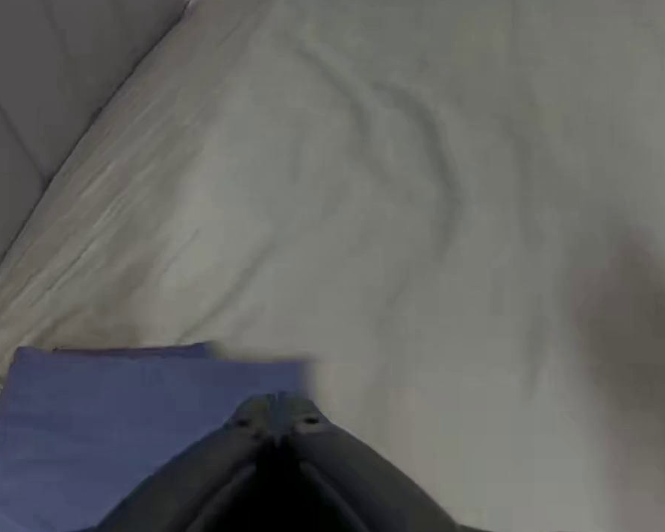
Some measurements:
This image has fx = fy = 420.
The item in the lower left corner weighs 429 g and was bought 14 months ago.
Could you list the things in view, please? Blue fabric, pale wrinkled fabric, grey seamed surface, dark gripper
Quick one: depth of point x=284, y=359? 30.2 cm.
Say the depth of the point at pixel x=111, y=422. 26.1 cm.
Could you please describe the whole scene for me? A dark gripper reaches in from the bottom edge over a wrinkled, pale sheet or similar fabric surface. A piece of blue fabric with straight edges lies at the lower left, partly behind the gripper. A grey surface with visible seams rises at the upper left.
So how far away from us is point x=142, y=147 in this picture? 47.1 cm.
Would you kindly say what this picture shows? It shows a dark gripper above a wrinkled pale fabric surface, with a piece of blue fabric at the lower left.
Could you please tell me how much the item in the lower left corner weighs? The item in the lower left corner weighs 429 g.
